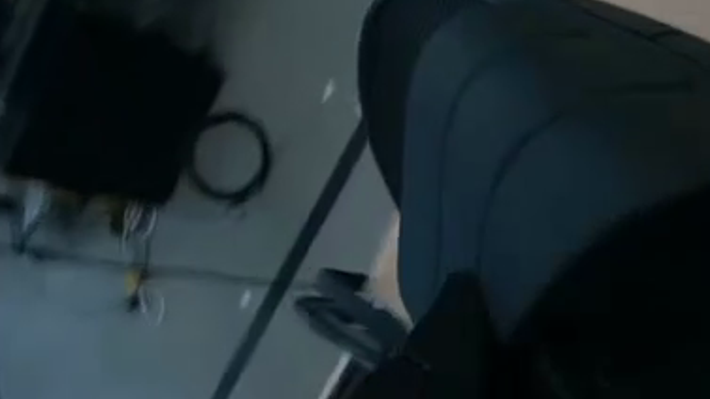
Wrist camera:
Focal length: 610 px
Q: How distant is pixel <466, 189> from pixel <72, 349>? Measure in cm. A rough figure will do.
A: 282
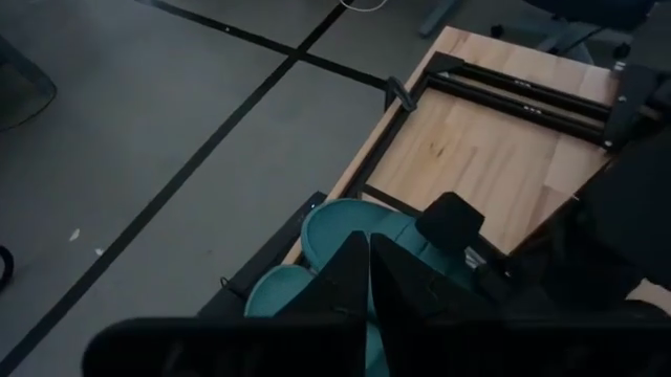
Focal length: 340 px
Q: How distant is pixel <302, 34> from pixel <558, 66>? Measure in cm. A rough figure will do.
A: 176
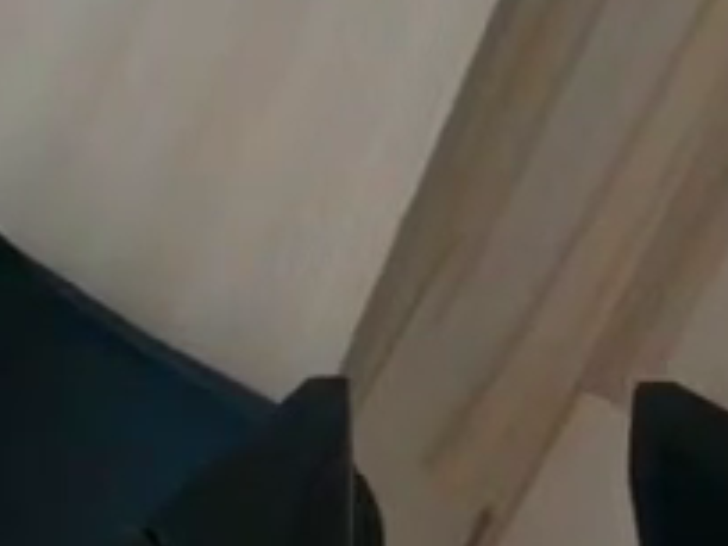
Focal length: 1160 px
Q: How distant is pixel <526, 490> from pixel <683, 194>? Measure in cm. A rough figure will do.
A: 12
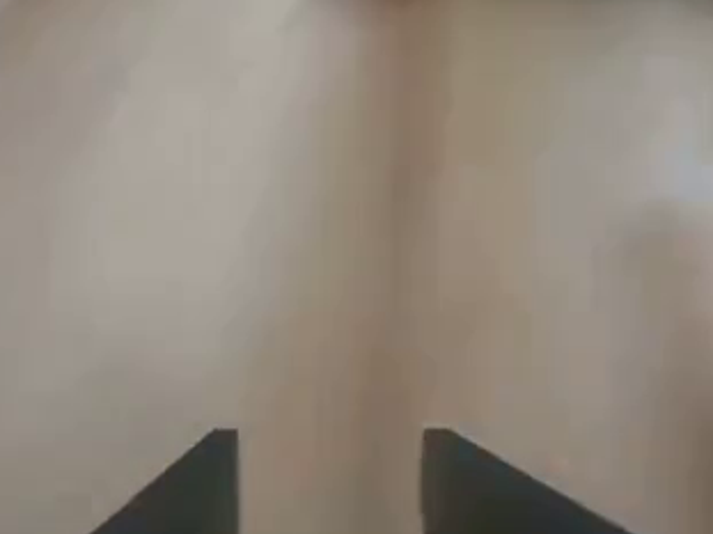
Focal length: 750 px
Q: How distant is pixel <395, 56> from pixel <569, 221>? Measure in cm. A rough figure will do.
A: 8
